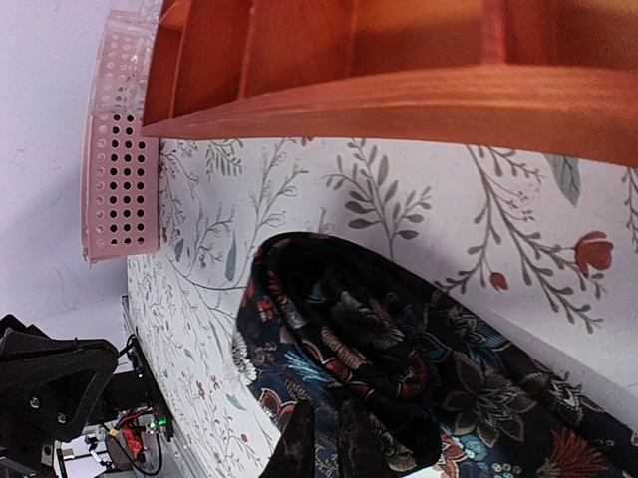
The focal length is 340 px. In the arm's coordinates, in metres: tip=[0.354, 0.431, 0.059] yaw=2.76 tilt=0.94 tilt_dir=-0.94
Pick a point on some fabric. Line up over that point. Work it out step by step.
Fabric: at (337, 324)
Where the gripper would land: (325, 410)
Gap right in the image ≈ -0.007 m (measured in the arm's xy plane; from this camera angle, the point appears right of the landing spot)
Gap up in the image ≈ 0.024 m
Image right, in the arm's axes = (cos(yaw), sin(yaw)) = (cos(2.76), sin(2.76)) = (-0.928, 0.372)
Image up, in the arm's axes = (-sin(yaw), cos(yaw)) = (-0.372, -0.928)
Move = gap right · image right + gap up · image up = -0.007 · (-0.928, 0.372) + 0.024 · (-0.372, -0.928) = (-0.002, -0.025) m
Goal = tip + move = (0.354, 0.431) + (-0.002, -0.025) = (0.352, 0.406) m
Distance to move = √((-0.002)² + (-0.025)²) = 0.025 m
Lined up to begin with (within 0.02 m)? 0.025 ≥ 0.02, so no
